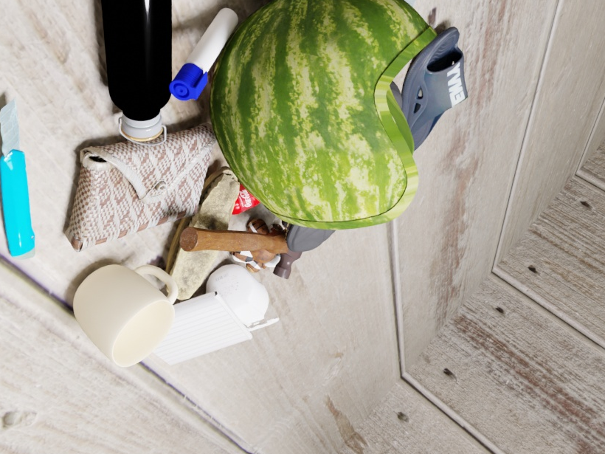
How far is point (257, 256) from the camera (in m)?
1.030
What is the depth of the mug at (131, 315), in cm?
81.3
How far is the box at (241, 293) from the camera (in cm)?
108.1
